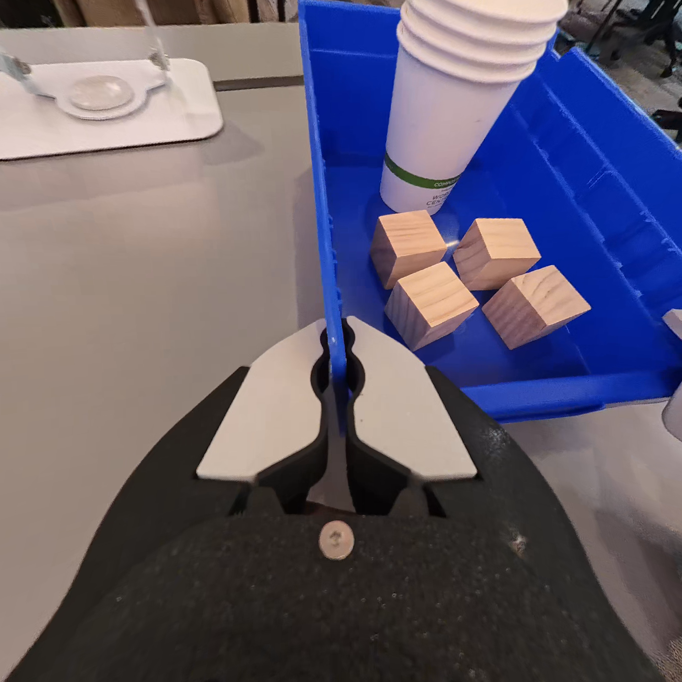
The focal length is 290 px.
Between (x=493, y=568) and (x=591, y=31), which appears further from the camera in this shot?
(x=591, y=31)

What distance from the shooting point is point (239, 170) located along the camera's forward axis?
287 millimetres

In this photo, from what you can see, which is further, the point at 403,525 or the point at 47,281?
the point at 47,281

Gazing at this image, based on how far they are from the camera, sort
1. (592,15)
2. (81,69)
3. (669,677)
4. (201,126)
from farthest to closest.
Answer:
(592,15) > (81,69) > (201,126) > (669,677)

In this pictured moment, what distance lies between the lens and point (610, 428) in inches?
7.97

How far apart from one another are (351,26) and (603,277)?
260 mm

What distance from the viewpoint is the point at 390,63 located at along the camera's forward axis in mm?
236

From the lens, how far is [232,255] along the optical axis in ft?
0.79

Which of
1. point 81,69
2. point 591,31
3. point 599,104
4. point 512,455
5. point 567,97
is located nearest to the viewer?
point 512,455

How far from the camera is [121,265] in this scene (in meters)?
0.23

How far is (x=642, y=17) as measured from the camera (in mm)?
2424

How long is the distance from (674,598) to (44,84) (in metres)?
0.68

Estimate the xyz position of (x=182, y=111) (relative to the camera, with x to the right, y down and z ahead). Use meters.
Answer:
(-0.174, -0.252, 0.314)

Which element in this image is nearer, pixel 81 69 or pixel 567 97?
pixel 567 97

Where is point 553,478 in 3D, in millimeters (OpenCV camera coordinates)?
(137, 89, 185)

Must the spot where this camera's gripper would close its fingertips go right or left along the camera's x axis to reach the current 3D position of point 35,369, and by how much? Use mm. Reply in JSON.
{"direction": "left", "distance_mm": 199}

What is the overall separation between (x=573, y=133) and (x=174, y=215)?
327mm

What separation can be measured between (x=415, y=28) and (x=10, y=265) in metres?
0.32

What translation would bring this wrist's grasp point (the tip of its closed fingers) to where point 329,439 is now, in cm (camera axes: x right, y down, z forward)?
(-0.7, 7.3, 4.2)

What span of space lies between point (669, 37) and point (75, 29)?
12.947 feet

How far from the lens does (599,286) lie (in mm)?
201

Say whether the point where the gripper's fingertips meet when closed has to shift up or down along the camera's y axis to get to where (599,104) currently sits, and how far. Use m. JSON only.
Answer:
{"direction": "up", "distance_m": 0.154}

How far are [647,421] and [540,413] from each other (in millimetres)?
127

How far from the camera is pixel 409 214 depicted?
0.688 feet

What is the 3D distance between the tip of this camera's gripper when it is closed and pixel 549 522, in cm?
10.7

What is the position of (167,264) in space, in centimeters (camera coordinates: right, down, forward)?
(-14.1, -6.2, 23.2)

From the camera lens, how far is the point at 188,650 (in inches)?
1.50
